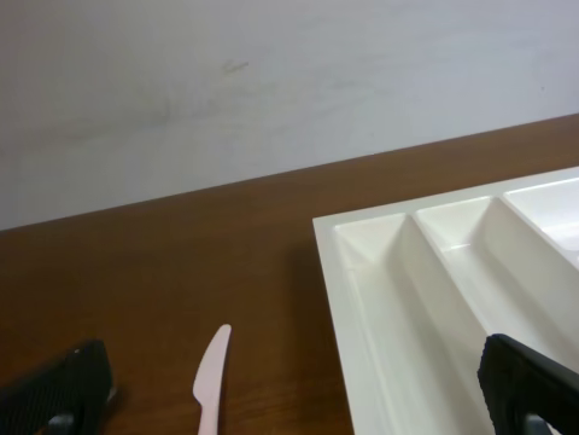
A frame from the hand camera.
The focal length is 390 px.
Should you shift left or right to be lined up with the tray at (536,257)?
Confirmed: right.

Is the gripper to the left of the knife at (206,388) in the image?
No.

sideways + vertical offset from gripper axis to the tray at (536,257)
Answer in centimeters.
In gripper coordinates, pointing the fingers straight at the tray at (536,257) calls for a shift of 19.2 centimeters to the right and 9.4 centimeters down.

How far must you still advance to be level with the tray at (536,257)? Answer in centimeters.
19.6 centimeters from the fingertips.

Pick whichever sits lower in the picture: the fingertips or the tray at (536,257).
The fingertips are lower in the picture.

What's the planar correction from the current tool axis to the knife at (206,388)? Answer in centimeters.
Move 6.9 centimeters to the left and 17.6 centimeters down.

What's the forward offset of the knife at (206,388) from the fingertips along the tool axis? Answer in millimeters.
140 millimeters more.

